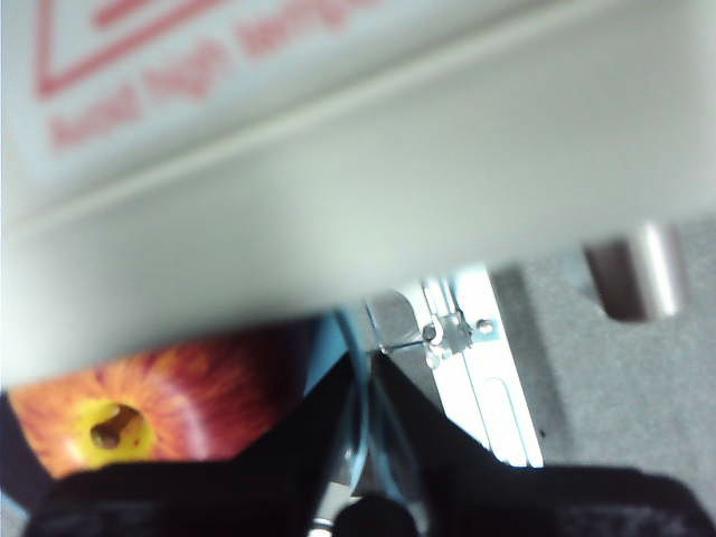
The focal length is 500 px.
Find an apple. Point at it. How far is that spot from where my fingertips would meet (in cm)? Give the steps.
Where the fingertips would meet: at (366, 364), depth ≈ 13.4 cm
Apple: at (195, 399), depth ≈ 11.3 cm
Ahead = object depth − fingertip depth = 11.3 − 13.4 = -2.1 cm
Right of the fingertips ≈ -3.8 cm
Down from the fingertips ≈ 0.4 cm
Straight-line distance = √(ahead² + right² + down²) = √((-2.1)² + (-3.8)² + 0.4²) = 4.4 cm
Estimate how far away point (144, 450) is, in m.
0.120
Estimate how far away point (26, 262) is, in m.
0.069
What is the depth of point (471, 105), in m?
0.054
